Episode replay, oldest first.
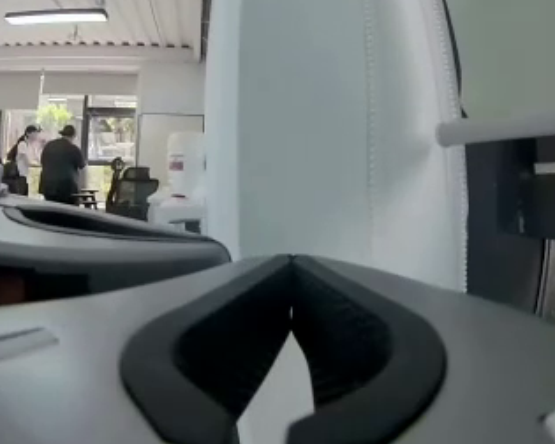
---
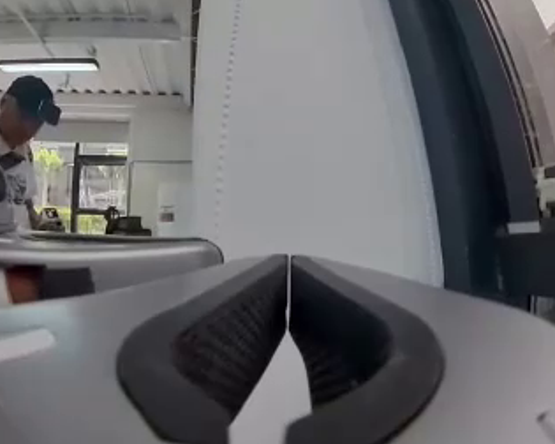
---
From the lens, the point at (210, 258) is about 11.9 cm away.
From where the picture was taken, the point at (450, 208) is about 23.7 cm away.
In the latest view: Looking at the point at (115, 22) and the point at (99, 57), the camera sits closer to the point at (115, 22).
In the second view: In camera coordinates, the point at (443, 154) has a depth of 23.0 cm.
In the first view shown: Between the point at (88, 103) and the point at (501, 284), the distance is 497.4 cm.
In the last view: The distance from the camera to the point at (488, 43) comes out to 17.7 cm.
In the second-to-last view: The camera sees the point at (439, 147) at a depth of 21.6 cm.
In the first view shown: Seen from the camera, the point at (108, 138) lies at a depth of 365.3 cm.
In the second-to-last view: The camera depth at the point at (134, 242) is 8.1 cm.
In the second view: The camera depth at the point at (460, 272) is 24.1 cm.
